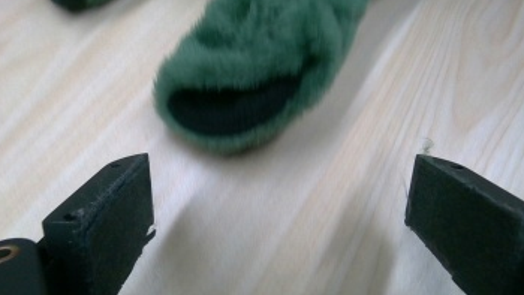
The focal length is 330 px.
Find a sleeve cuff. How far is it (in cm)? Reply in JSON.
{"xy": [234, 110], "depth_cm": 10.8}
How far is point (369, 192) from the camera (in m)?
0.12
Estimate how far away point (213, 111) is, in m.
0.11
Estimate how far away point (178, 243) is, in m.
0.11
